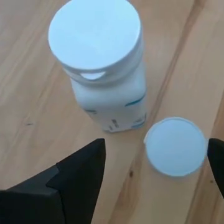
will need to grip the tiny pale blue medicine bottle at [175, 147], how wide is it
27 mm wide.
Please report the distance between the lens and the tiny pale blue medicine bottle at [175, 147].
87 mm.
Report the depth value at the white bottle at [100, 62].
Close to 75 mm.
